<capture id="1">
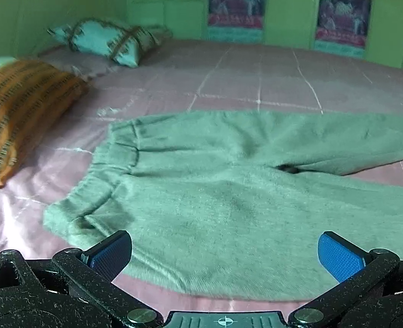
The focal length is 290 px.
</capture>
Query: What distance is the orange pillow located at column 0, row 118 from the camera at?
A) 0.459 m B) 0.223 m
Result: A)
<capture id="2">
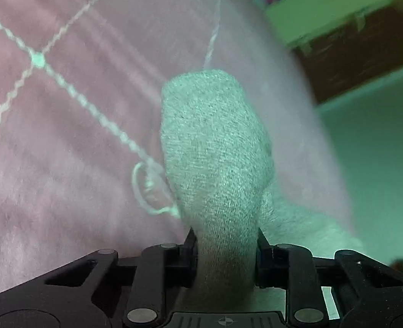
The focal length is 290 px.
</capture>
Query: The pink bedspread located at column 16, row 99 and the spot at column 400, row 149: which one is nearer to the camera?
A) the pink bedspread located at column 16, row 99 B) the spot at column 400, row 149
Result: A)
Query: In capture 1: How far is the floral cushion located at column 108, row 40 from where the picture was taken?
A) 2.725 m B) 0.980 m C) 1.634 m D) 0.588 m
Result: B)
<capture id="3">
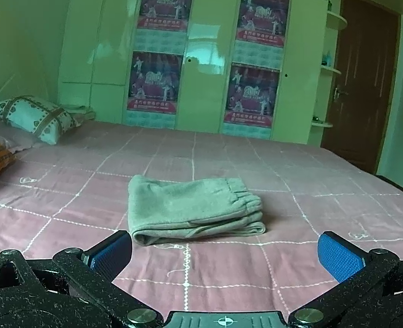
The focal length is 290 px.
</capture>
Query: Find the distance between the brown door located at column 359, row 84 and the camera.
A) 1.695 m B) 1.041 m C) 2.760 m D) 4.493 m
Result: C)
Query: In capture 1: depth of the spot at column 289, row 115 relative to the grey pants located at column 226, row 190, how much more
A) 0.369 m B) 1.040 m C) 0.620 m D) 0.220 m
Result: D)
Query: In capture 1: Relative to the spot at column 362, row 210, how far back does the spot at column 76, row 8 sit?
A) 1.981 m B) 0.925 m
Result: B)
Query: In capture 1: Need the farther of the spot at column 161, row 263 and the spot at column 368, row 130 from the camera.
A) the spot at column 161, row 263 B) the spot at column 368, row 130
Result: B)
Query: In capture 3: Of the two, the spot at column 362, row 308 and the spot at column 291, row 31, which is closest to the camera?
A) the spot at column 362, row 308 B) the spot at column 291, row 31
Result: A)
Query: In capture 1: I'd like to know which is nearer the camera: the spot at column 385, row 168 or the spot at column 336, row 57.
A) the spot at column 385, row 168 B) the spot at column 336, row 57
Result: A)
